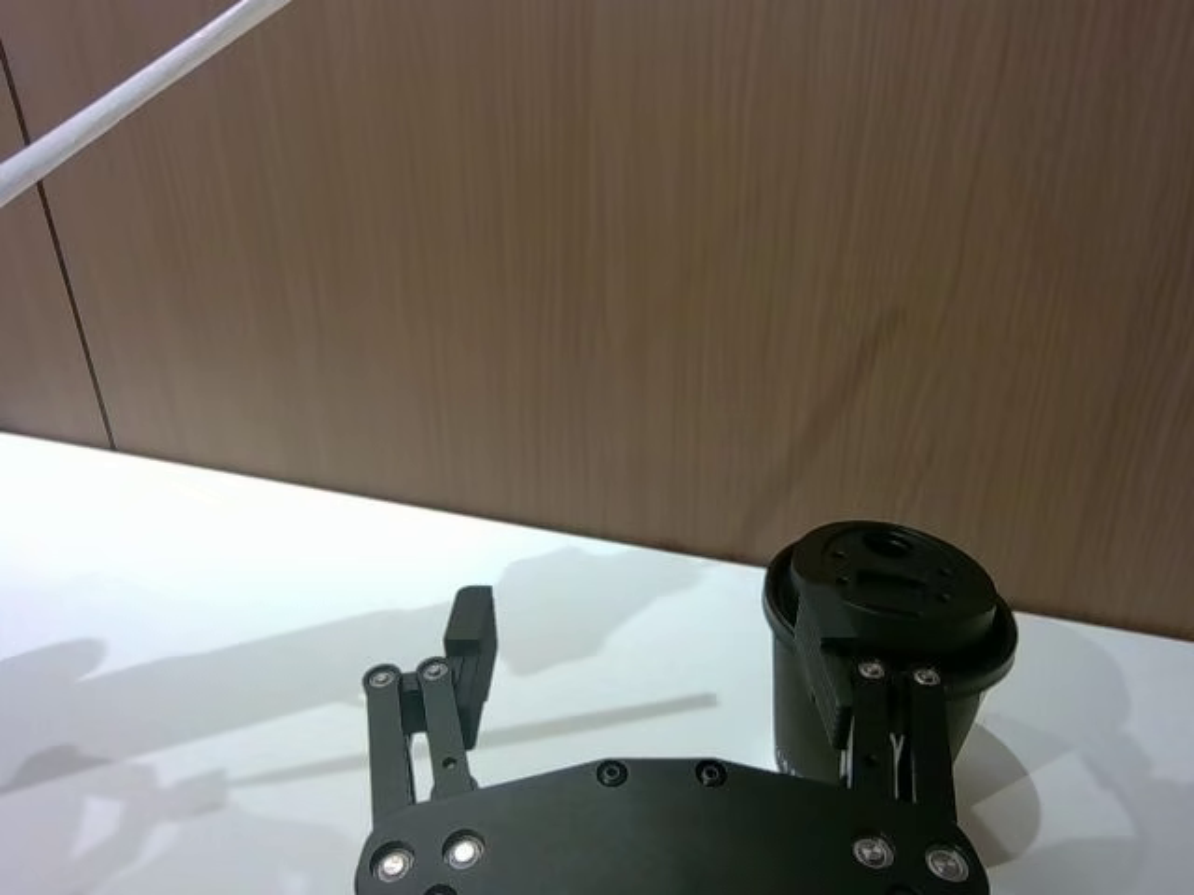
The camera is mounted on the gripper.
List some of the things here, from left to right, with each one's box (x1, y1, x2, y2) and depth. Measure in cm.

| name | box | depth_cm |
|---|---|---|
| white pole | [0, 0, 291, 209] | 20.1 |
| black coffee cup | [763, 522, 1017, 781] | 25.9 |

